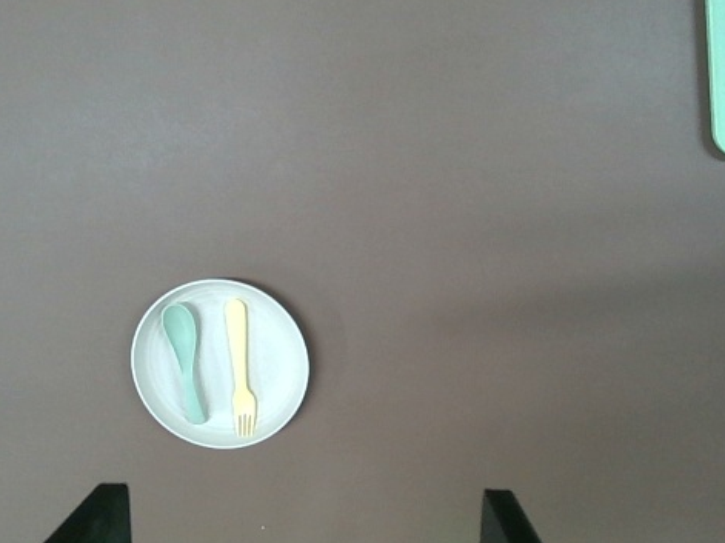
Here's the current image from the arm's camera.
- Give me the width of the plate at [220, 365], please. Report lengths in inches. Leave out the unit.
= 7.9
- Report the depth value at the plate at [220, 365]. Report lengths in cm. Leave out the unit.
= 68.4
